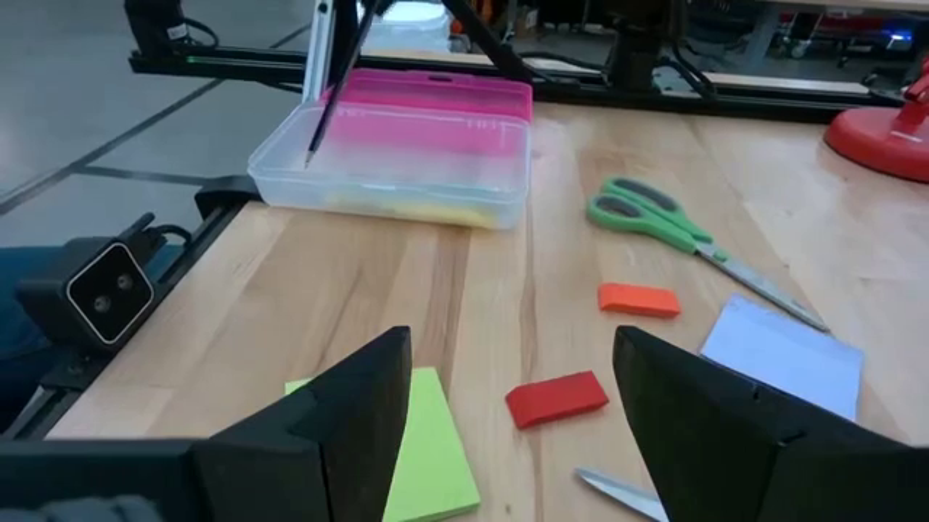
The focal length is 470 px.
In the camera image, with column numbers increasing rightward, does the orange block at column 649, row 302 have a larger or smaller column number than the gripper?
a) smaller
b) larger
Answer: b
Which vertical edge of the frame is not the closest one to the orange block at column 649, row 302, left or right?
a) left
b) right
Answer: a
